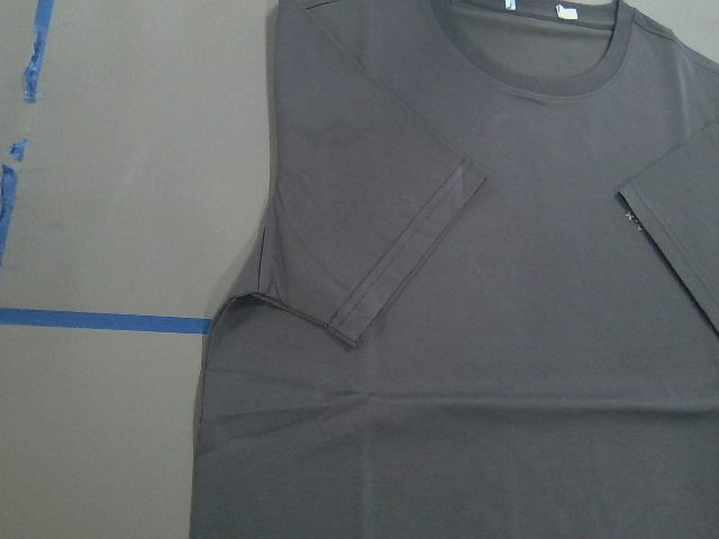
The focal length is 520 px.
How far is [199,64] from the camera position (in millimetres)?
382

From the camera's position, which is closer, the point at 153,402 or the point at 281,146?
the point at 153,402

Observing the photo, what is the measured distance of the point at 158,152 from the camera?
36.1 centimetres

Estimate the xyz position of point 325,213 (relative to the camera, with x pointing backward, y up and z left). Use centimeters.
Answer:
(-37.5, 4.2, 2.5)

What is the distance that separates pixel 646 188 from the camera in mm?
435

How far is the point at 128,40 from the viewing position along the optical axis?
375 millimetres

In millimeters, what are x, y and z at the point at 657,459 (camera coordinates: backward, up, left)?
(-382, -137, -218)

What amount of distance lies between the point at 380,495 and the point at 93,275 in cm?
23.2

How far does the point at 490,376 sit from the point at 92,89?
343mm

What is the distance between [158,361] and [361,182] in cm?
18.6

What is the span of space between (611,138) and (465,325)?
216 mm

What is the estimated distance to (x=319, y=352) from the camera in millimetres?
350

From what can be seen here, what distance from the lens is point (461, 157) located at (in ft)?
1.34

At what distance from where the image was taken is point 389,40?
1.380 ft

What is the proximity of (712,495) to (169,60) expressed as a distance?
20.10 inches

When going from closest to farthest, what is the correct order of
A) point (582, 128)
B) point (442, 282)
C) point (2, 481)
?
1. point (2, 481)
2. point (442, 282)
3. point (582, 128)

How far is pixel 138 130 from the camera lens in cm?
36.1

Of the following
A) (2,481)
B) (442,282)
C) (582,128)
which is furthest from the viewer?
(582,128)

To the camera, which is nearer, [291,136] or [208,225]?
[208,225]

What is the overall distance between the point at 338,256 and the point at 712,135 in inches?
14.33

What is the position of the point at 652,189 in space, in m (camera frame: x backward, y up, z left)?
(-0.437, 0.070, -0.244)

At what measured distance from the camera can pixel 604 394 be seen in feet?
1.26

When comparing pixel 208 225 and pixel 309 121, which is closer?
pixel 208 225
